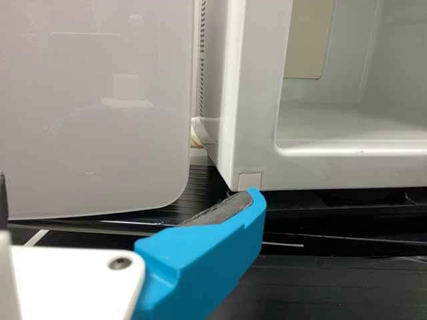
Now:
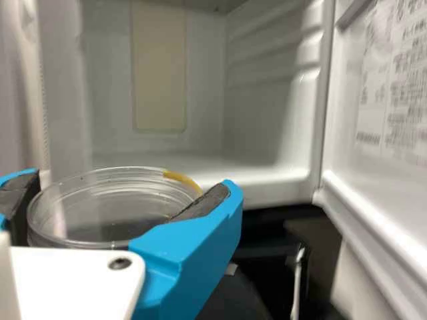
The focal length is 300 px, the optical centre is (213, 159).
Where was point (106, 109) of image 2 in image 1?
hidden
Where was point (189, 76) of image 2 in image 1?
[337, 11]
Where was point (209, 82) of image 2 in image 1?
[361, 19]
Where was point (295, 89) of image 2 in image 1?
out of view
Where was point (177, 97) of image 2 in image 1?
[319, 38]
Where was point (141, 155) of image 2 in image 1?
hidden
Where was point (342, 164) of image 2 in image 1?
out of view
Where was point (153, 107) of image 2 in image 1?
[289, 51]
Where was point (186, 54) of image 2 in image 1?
out of view
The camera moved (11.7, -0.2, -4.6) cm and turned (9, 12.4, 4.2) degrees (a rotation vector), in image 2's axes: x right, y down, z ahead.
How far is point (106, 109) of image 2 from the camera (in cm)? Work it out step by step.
Same point in image 1: hidden, so can't triangulate
Estimated depth ≈ 55.2 cm
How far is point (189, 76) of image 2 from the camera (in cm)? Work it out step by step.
Same point in image 1: (337, 11)
Lens distortion: small
With the camera's turn undone = (337, 11) rotated by (-9, -12.4, -4.2) degrees = (253, 67)
Disparity in x = 253 − 189 = 64 px
Pixels from centre = 253 − 213 = 40 px
Depth = (focal length × move right − pixels from centre × move ahead) ÷ disparity = (300 × 11.7 − 40 × (-4.6)) ÷ 64 = (3510 − (-184)) ÷ 64 = 3694 ÷ 64 = 57.7 cm
